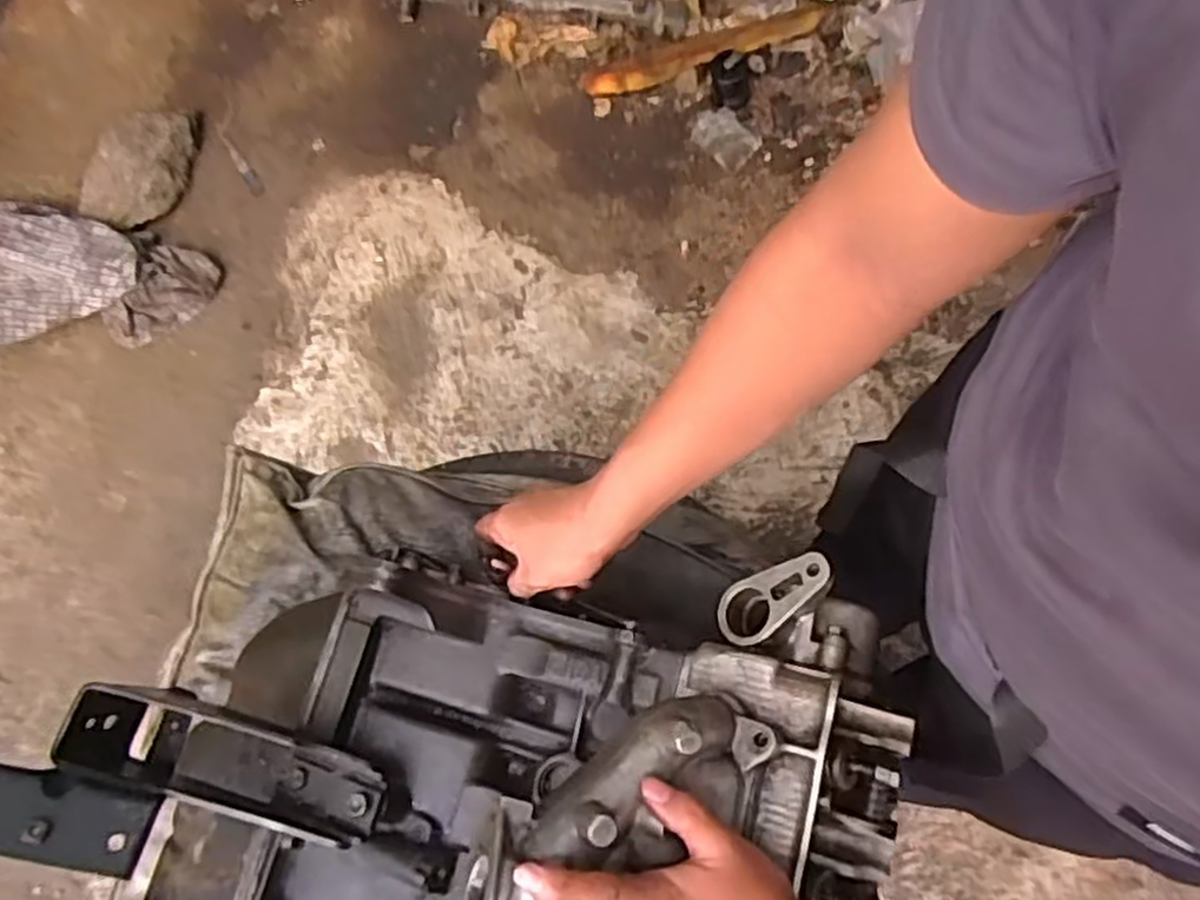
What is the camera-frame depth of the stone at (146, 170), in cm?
140.9
